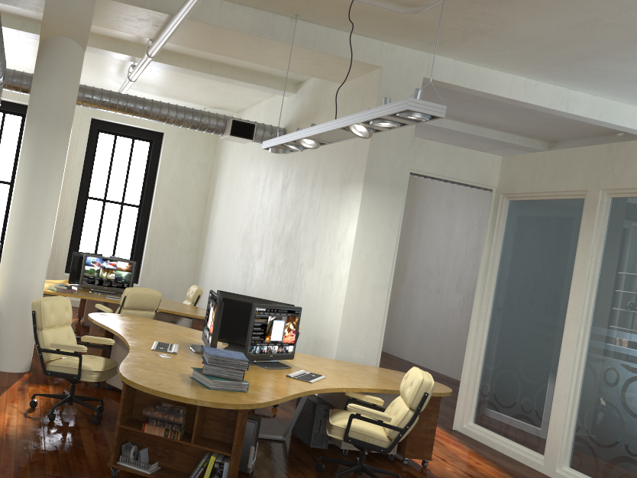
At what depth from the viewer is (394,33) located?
795 cm

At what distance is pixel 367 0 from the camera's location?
706 cm

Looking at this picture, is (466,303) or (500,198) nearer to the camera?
(500,198)

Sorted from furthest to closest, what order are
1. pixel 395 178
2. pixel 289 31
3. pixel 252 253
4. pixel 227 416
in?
pixel 252 253 > pixel 395 178 > pixel 289 31 > pixel 227 416

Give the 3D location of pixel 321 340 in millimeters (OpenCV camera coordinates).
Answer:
(24, 1247, 8495)

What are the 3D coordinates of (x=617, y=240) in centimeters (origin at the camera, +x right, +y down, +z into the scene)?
(285, 1, 737)

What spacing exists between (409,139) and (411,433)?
3494 mm

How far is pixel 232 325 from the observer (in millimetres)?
6735

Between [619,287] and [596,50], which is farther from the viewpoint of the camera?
[596,50]

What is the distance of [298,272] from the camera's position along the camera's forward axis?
948cm

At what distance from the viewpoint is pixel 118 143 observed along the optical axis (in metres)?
21.3

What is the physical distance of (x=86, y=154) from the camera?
44.5 ft

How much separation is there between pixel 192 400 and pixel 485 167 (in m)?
5.71

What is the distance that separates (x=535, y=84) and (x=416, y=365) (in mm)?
7293

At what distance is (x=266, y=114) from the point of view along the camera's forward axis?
38.9 ft

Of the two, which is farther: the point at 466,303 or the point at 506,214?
the point at 466,303

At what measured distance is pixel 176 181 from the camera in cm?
1420

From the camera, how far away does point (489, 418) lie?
852 centimetres

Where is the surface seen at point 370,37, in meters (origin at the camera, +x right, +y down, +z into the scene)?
(0.59, -2.35, 8.18)

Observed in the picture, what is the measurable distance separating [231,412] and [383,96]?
475 cm

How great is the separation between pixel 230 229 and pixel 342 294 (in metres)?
4.88

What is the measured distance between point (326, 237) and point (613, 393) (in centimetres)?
348

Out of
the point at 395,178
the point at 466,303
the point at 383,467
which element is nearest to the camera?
the point at 383,467
